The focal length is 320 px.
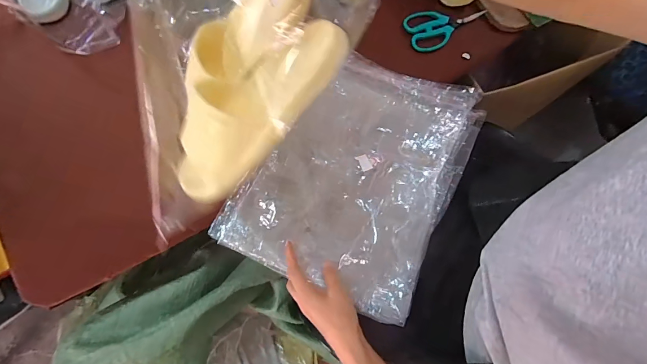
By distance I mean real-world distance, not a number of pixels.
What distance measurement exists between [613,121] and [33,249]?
1.240 metres

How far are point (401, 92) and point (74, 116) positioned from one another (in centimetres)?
57.1

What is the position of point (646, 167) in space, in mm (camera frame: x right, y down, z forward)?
(217, -10, 217)

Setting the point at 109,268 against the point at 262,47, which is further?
the point at 109,268

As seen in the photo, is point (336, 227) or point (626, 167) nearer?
point (626, 167)

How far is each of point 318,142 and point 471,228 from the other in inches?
10.78

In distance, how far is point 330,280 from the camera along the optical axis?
0.434 meters

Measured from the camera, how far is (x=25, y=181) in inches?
19.79

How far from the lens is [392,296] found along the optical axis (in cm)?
43.6

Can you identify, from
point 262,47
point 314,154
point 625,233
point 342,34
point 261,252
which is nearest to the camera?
point 625,233

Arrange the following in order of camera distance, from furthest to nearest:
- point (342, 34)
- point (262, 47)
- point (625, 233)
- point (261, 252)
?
point (261, 252)
point (262, 47)
point (342, 34)
point (625, 233)

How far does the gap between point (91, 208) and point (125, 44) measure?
304 mm

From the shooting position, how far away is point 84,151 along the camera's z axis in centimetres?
53.9

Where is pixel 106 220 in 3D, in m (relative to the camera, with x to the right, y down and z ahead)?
(-0.345, 0.062, 0.516)

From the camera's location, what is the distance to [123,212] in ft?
1.732

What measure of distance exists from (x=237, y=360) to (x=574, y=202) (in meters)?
0.750

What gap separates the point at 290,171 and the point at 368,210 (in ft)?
0.467

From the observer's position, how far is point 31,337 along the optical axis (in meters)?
1.009

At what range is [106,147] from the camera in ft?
1.819

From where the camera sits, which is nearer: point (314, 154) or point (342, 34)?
point (342, 34)

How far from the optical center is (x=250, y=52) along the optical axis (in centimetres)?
37.1

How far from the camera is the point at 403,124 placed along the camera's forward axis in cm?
55.0

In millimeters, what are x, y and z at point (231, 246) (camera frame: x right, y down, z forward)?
(-137, 96, 482)
